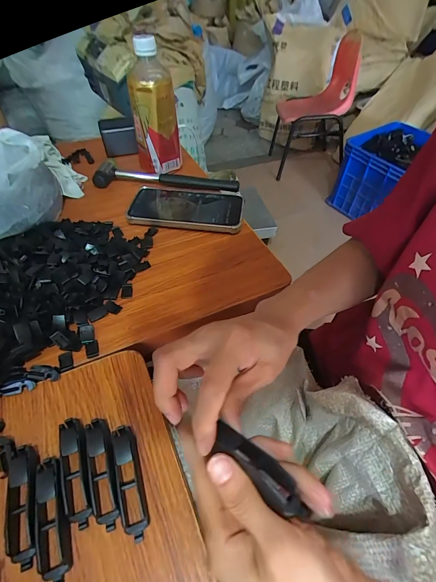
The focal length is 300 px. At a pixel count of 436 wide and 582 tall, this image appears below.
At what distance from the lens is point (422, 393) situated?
0.266 meters

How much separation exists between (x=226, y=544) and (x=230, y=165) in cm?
166.8

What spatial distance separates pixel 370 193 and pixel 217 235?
1.040m

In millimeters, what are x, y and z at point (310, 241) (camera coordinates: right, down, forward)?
(497, -265, 1615)

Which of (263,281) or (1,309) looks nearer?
(1,309)

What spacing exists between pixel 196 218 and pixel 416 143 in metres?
1.354

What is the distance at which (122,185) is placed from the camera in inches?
20.05

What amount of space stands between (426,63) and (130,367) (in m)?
1.857

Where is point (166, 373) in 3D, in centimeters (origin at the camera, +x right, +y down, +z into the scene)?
(-3.4, 5.5, 20.1)

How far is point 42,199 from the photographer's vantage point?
0.393 meters

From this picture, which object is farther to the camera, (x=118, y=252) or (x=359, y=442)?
(x=118, y=252)

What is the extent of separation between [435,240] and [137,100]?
434 millimetres

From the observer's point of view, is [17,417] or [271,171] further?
[271,171]

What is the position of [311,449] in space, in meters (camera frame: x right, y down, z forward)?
(0.115, 0.194, 0.368)

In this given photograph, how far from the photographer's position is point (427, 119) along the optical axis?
4.514 ft

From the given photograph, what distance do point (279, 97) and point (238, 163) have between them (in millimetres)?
418

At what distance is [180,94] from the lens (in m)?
1.277

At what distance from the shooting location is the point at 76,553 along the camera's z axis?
0.210 metres

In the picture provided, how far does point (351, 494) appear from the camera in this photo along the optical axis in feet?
1.000

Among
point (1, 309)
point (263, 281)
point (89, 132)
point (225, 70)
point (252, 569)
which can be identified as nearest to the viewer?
point (252, 569)

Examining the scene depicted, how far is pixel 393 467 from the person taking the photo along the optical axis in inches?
10.68

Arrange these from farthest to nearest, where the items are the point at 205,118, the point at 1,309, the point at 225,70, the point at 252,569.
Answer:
the point at 225,70 → the point at 205,118 → the point at 1,309 → the point at 252,569

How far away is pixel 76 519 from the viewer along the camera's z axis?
0.217 m
